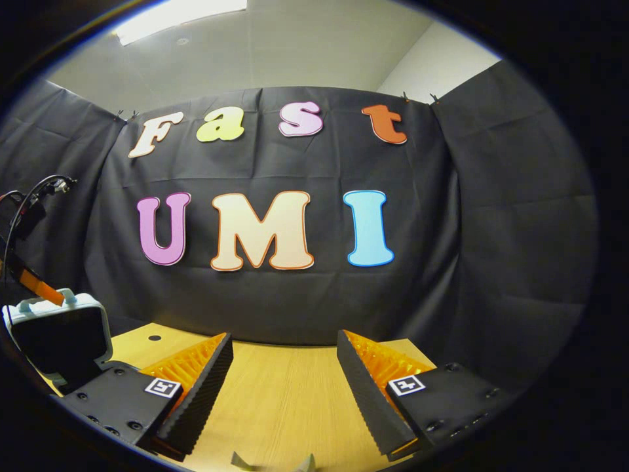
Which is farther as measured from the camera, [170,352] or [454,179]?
[454,179]

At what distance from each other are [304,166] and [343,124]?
12.20 inches

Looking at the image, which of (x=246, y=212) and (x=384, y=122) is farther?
(x=384, y=122)

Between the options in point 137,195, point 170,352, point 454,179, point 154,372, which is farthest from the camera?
point 454,179

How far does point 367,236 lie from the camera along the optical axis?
72.3 centimetres

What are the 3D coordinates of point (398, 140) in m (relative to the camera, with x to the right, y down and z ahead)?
(0.387, -0.478, 0.796)

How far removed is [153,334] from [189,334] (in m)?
0.162

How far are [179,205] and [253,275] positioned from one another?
415 millimetres

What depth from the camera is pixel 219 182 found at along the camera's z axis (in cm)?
70.1

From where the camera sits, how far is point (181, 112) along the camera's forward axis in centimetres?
76.5

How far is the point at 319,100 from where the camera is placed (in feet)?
2.670

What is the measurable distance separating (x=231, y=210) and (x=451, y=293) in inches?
38.29

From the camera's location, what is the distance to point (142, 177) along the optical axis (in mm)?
666

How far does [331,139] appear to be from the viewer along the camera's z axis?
2.538 ft

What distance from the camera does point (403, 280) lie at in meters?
0.716

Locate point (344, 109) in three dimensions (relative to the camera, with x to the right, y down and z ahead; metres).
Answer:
(0.162, -0.668, 0.807)

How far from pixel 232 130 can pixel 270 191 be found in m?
0.398

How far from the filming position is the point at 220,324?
0.664 metres

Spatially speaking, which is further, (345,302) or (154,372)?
(345,302)

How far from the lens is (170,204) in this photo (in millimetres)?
659

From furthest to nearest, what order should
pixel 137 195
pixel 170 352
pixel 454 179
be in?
pixel 454 179, pixel 137 195, pixel 170 352

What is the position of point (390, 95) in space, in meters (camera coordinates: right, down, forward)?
(0.456, -0.869, 0.848)

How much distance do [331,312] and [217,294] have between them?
41.3 centimetres
